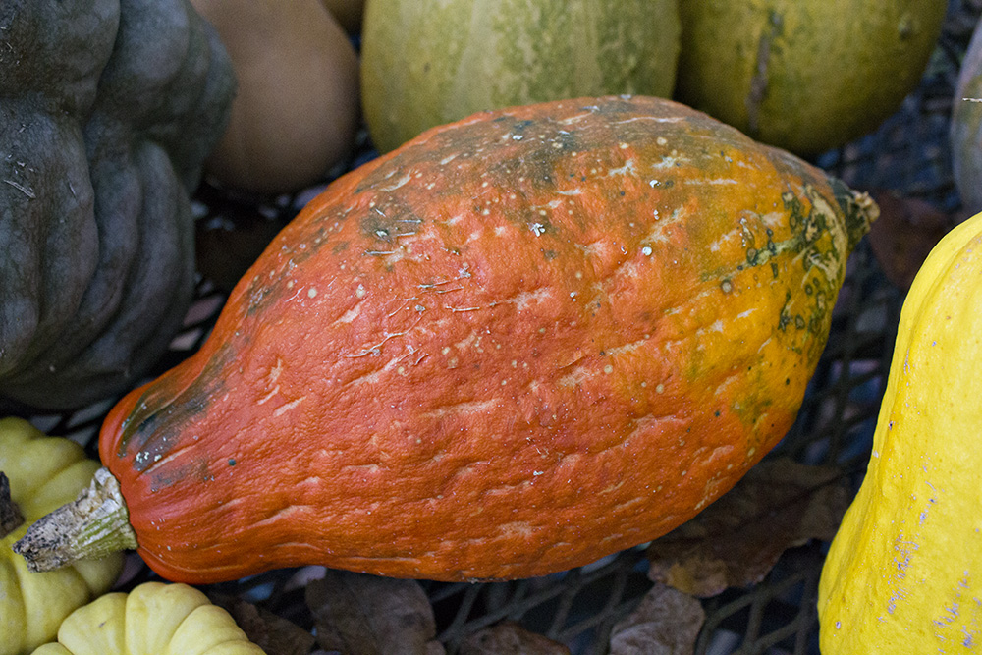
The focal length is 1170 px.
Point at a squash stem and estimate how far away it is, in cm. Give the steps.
Location: (81, 527)
Opposite edges: (25, 559), (125, 502)
Span in the image = √((125 − 25)² + (559 − 502)²) = 115 px
True span ≈ 4.2 cm
Depth = focal length × true span ÷ span in the image = 1170 × 4.2 ÷ 115 = 42.7 cm
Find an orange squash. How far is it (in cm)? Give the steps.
Location: (495, 351)
Opposite edges: (18, 545), (872, 203)
Span in the image = √((872 − 18)² + (545 − 203)²) = 920 px
True span ≈ 32.8 cm
Depth = focal length × true span ÷ span in the image = 1170 × 32.8 ÷ 920 = 41.7 cm
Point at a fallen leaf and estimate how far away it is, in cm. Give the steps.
Location: (750, 528)
Opposite edges: (652, 579), (843, 479)
Span in the image = √((843 − 652)² + (579 − 479)²) = 216 px
True span ≈ 9.0 cm
Depth = focal length × true span ÷ span in the image = 1170 × 9.0 ÷ 216 = 48.8 cm
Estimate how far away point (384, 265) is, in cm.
40.6
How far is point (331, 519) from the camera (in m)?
0.415
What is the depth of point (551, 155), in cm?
42.7
